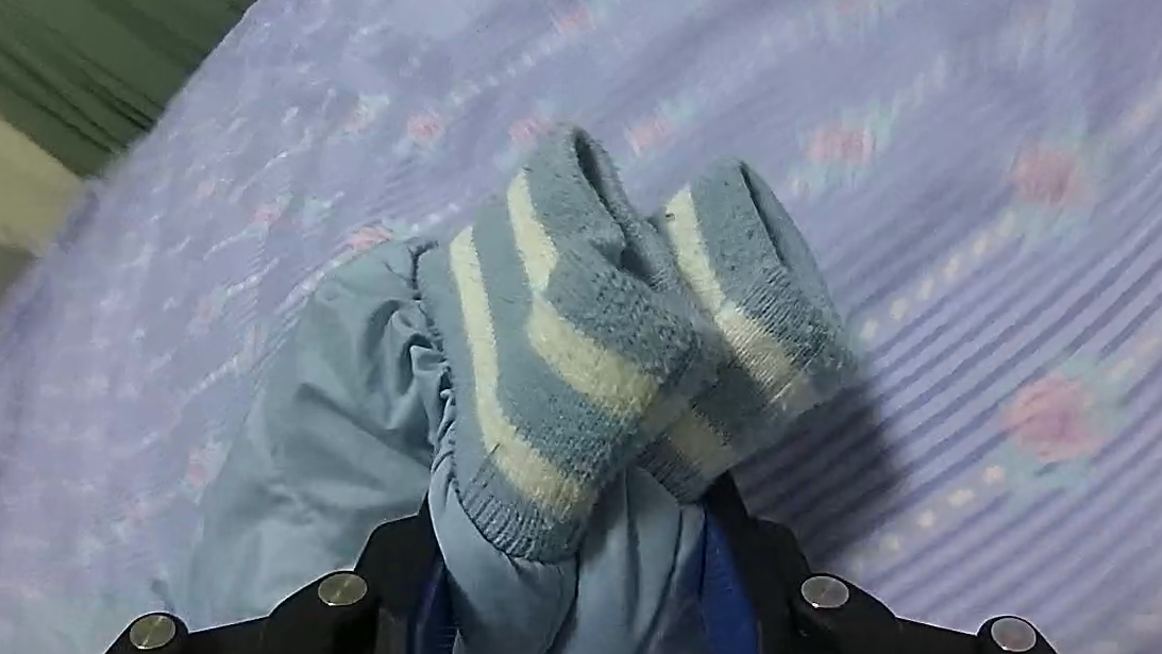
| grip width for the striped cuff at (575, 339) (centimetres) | 4 |
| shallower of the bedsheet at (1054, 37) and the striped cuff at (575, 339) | striped cuff |
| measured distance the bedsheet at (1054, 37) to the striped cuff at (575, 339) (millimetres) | 173 |
